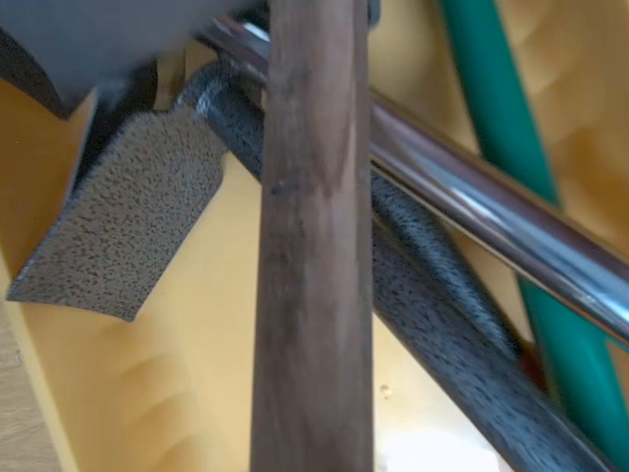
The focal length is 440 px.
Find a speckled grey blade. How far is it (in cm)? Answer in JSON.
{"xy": [132, 211], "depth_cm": 19.0}
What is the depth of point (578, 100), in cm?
17.2
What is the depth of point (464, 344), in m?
0.142
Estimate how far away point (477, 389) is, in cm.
13.8
